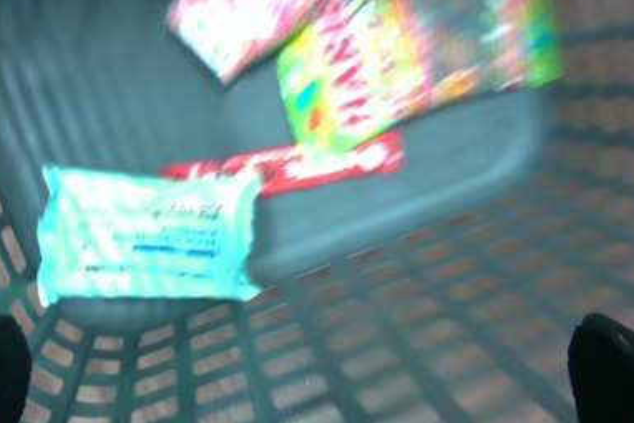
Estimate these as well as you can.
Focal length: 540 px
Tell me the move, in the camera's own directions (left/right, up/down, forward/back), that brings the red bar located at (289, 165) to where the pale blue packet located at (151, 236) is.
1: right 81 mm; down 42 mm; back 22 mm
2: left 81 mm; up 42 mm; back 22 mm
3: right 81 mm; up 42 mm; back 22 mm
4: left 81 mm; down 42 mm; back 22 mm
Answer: 4
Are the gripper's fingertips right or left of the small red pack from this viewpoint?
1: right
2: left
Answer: 1
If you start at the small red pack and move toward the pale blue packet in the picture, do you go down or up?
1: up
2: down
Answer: 2
